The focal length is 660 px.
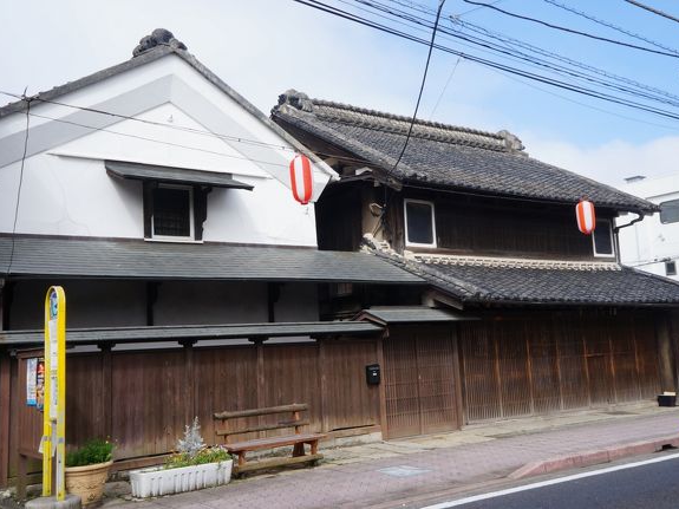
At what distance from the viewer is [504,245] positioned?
60.6ft

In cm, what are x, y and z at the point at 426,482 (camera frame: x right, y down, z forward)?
(128, 333, 962)

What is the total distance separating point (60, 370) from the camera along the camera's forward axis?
27.9 feet

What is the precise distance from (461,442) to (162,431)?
6.04m

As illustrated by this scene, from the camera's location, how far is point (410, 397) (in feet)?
46.0

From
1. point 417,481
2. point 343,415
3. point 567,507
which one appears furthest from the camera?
point 343,415

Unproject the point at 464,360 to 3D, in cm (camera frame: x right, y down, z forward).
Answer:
(290, 246, 1524)

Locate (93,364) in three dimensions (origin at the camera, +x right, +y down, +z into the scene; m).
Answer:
(-3.76, 1.68, 10.07)

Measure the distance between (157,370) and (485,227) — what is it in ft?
34.7

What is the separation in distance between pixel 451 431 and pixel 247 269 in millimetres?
5846

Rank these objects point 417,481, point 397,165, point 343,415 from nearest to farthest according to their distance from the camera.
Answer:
1. point 417,481
2. point 343,415
3. point 397,165

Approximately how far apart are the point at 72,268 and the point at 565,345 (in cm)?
1228

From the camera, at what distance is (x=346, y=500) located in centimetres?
867

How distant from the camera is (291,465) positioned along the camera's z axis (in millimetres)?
10914

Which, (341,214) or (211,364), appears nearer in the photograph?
(211,364)

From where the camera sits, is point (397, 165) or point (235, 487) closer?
point (235, 487)

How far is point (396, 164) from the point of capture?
15876 mm

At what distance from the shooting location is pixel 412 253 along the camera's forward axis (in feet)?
54.1

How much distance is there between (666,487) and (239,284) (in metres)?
8.68

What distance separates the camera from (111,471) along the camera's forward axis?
32.5 feet

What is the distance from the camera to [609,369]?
59.8ft

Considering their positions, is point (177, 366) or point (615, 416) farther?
point (615, 416)

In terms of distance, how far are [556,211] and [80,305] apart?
13811 mm
